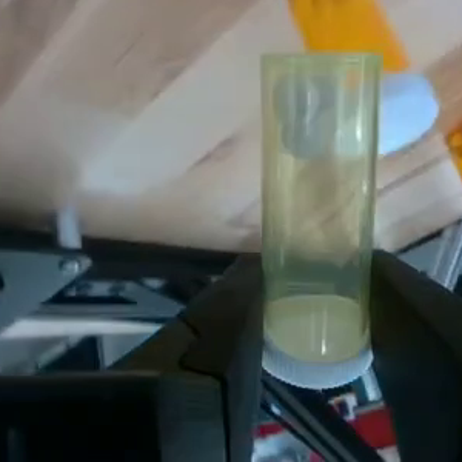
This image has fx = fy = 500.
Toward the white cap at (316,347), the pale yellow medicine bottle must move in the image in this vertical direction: down.
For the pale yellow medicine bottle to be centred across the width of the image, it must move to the left.
